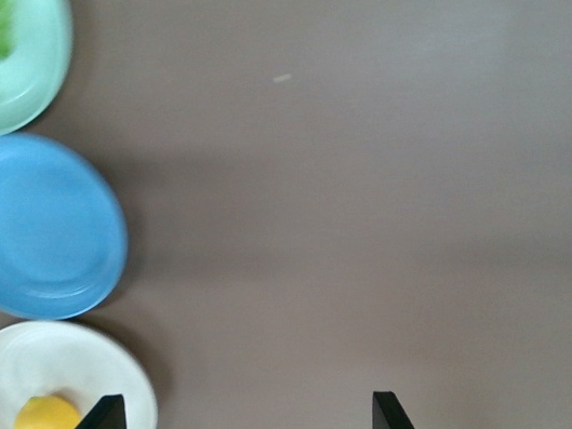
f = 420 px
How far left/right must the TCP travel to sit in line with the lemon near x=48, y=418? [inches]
Left: 9.4 in
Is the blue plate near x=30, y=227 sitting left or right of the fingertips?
Left
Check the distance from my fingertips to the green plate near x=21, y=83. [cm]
About 38.6 cm
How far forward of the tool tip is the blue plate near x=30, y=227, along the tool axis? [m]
About 0.282 m
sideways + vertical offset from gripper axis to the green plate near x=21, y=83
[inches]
Left: 9.0 in, up: 7.3 in
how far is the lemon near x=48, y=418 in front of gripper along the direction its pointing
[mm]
About 279 mm
